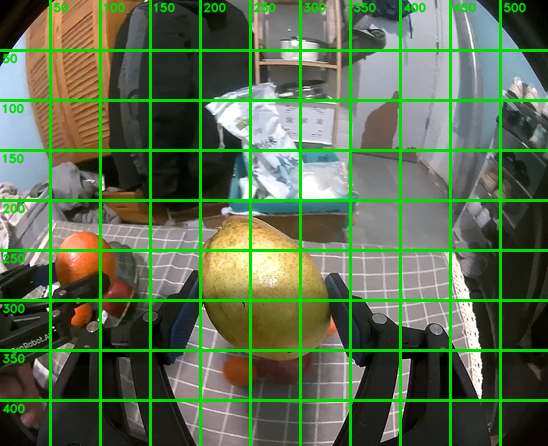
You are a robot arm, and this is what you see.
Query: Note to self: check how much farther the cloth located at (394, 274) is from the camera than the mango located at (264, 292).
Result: 26.3 cm
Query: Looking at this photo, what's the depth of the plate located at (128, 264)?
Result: 34.4 cm
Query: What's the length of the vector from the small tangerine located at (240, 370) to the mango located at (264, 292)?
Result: 22.0 cm
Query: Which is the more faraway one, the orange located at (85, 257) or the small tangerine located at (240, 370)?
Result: The small tangerine
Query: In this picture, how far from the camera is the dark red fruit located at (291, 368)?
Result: 21.2 cm
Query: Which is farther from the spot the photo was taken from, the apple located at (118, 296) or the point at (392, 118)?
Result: The point at (392, 118)
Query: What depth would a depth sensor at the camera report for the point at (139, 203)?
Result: 86.4 cm
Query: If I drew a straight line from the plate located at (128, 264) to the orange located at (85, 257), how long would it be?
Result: 26.4 cm
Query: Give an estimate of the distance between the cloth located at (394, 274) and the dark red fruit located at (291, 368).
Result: 26.1 cm
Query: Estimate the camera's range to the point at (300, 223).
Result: 59.1 cm
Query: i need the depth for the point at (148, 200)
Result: 85.9 cm
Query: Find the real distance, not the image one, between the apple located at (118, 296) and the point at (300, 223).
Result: 48.3 cm
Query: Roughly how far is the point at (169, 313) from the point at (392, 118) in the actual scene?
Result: 180.0 cm
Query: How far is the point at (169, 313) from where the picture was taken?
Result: 7.1 cm
